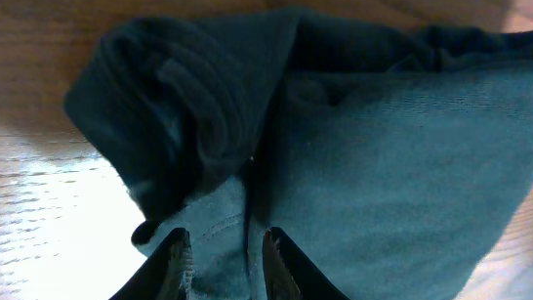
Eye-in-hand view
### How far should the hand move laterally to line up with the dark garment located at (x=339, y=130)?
right: 3.7cm

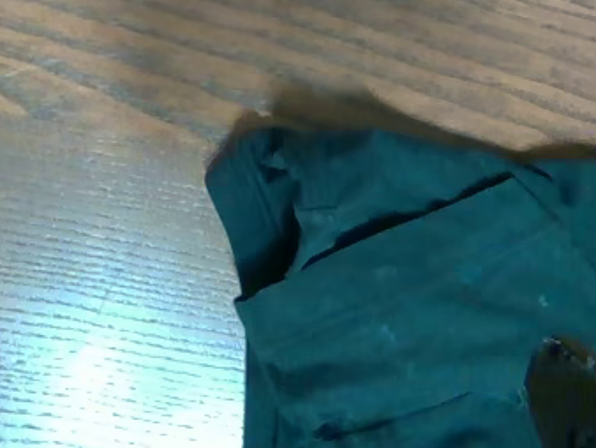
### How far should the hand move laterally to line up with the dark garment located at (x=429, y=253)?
right: 6.8cm

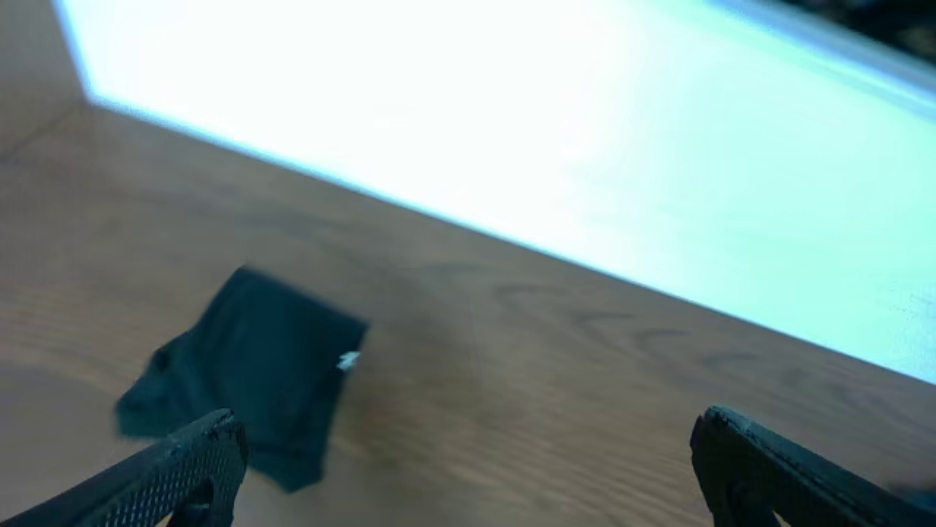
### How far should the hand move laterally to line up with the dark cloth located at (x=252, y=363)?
left: 21.0cm

